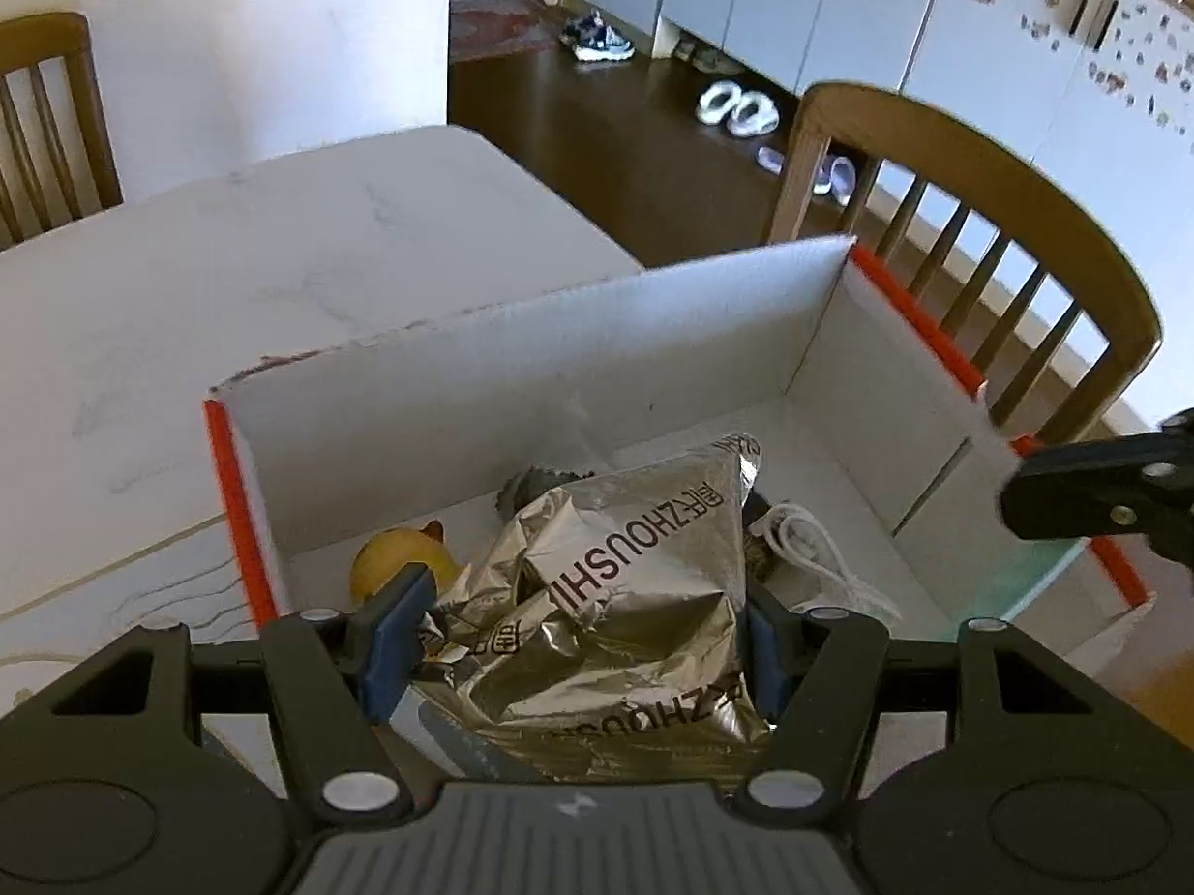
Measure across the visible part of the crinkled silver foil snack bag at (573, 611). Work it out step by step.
Real size ≈ 5.4 cm
Edges: (433, 616), (742, 607)
Apparent size = sqrt((742 - 433)^2 + (616 - 607)^2) = 309 px
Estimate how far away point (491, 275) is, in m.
0.425
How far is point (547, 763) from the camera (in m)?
0.114
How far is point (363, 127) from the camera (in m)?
1.194
